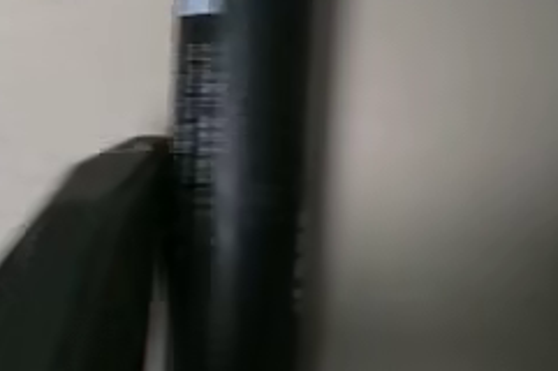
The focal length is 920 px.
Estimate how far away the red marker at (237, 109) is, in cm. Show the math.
True span ≈ 2.0 cm
Edge pixels: (174, 107), (325, 114)
Span in the image = √((325 − 174)² + (114 − 107)²) = 151 px
Distance from the camera = focal length × true span / span in the image = 920 × 2.0 / 151 = 12.2 cm
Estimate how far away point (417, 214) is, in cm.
11.8
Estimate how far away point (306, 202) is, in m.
0.118
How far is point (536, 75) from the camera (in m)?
0.116
